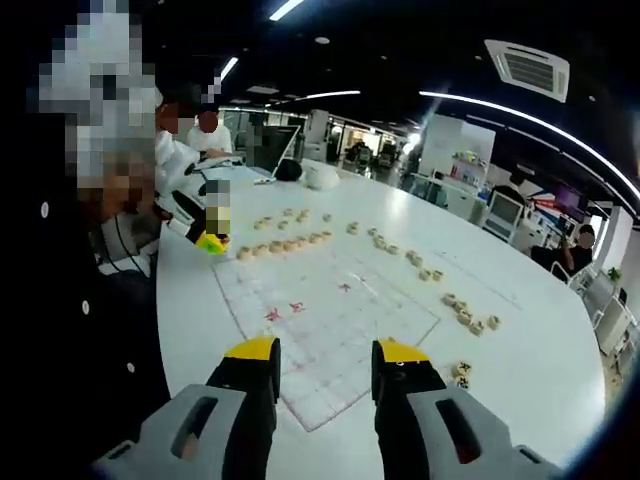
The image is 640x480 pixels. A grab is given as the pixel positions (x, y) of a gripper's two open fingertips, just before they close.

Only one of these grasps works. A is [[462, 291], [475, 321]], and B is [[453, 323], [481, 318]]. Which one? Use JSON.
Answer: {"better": "B", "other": "finger_hits_object"}

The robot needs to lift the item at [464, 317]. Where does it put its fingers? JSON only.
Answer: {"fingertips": [[453, 318], [475, 314]]}

